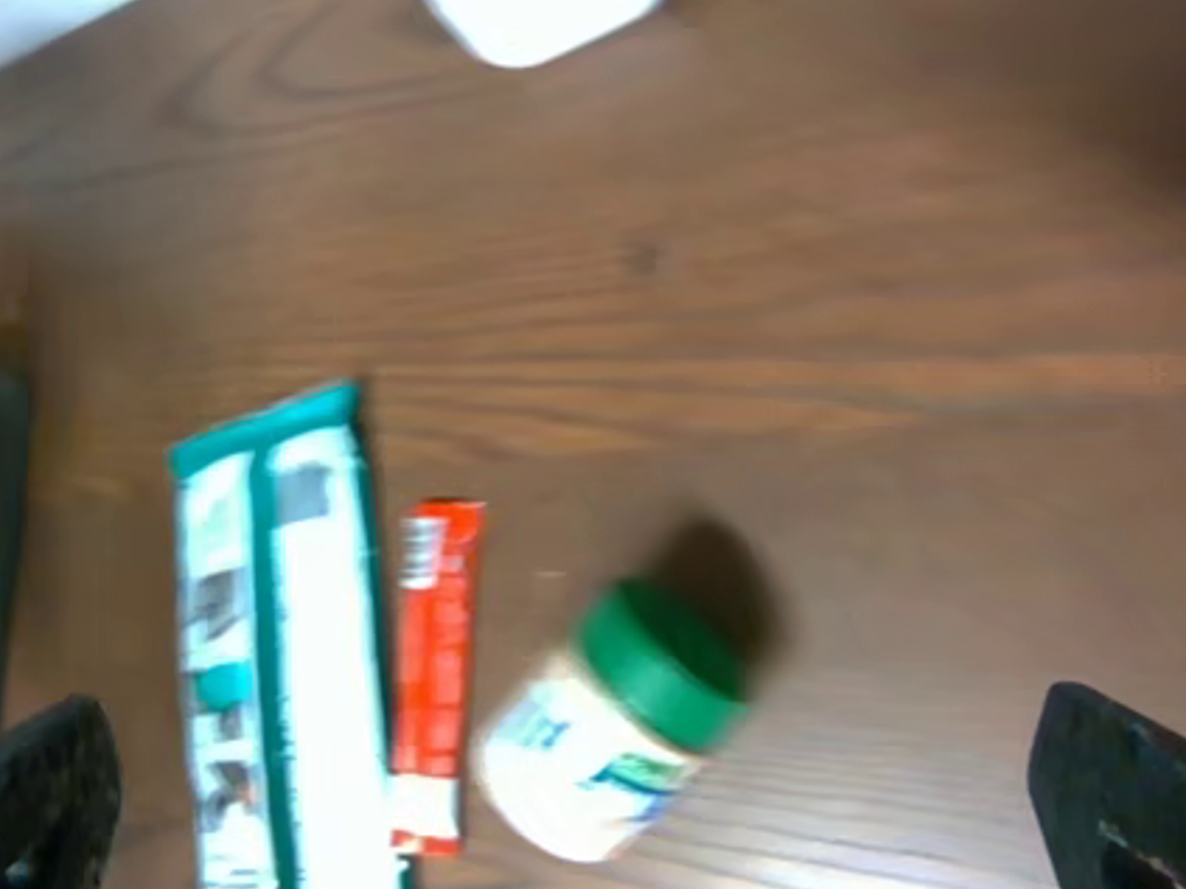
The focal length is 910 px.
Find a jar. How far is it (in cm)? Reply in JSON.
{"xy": [612, 722], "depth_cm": 31.0}
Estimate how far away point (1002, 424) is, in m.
0.320
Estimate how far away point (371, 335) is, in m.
0.474
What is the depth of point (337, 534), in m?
0.448
